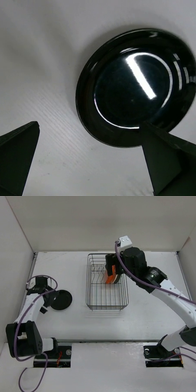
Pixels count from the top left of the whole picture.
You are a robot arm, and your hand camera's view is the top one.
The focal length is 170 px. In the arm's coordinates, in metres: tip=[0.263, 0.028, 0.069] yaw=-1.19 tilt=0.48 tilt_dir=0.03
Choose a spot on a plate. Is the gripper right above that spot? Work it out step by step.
Plate: pixel (136, 99)
Spot straight below the gripper: (82, 103)
Offset right in the picture ~ 0.068 m
Offset up in the picture ~ -0.005 m (measured in the arm's xy plane; from this camera angle, the point appears above the landing spot)
Picture right, in the arm's axes = (cos(yaw), sin(yaw)) = (cos(-1.19), sin(-1.19)) = (0.372, -0.928)
Picture up, in the arm's axes = (-sin(yaw), cos(yaw)) = (0.928, 0.372)
Move = offset right * picture right + offset up * picture up = 0.068 * (0.372, -0.928) + (-0.005) * (0.928, 0.372) = (0.021, -0.065) m
Target = tip + move = (0.263, 0.028) + (0.021, -0.065) = (0.284, -0.037) m
Length of the move = sqrt(0.021**2 + (-0.065)**2) = 0.068 m
Lined up (within 0.02 m)? 0.068 >= 0.02, so no
